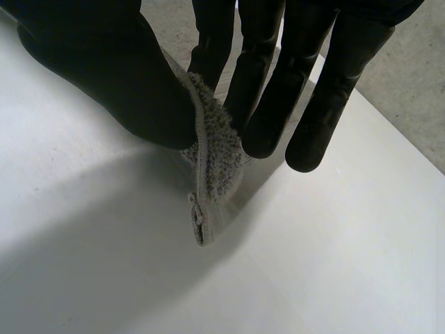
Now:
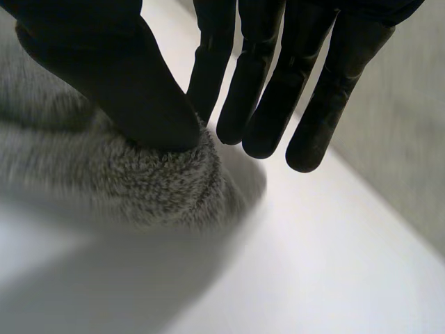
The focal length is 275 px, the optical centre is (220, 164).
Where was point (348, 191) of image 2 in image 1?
[371, 130]
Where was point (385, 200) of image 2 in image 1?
[413, 141]
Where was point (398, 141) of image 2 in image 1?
[433, 75]
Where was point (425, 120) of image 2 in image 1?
out of view
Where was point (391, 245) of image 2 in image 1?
[413, 184]
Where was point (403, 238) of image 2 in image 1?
[429, 178]
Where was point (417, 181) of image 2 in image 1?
out of view
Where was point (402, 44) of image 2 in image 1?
out of view
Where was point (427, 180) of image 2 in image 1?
out of view
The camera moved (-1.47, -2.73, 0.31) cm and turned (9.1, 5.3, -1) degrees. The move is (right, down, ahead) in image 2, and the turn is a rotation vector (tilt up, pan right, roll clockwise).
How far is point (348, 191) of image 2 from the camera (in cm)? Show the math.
In image 1: (371, 130)
Lens distortion: small
With the camera's turn undone = (371, 130) rotated by (-9.1, -5.3, 1) degrees = (339, 177)
Disparity in y = 177 - 191 = -14 px
Pixels from centre = 177 - 164 = 13 px
Depth = (focal length * move down - pixels from centre * move ahead) / disparity = (275 * (-2.73) - 13 * 0.31) / (-14) = (-750.75 - 4.03) / (-14) = -754.78 / (-14) = 53.9 cm
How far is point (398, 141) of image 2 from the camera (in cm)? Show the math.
In image 1: (433, 75)
Lens distortion: small
With the camera's turn undone = (433, 75) rotated by (-9.1, -5.3, 1) degrees = (390, 128)
Disparity in y = 128 - 141 = -13 px
Pixels from centre = 128 - 164 = -36 px
Depth = (focal length * move down - pixels from centre * move ahead) / disparity = (275 * (-2.73) - (-36) * 0.31) / (-13) = (-750.75 - (-11.16)) / (-13) = -739.59 / (-13) = 56.9 cm
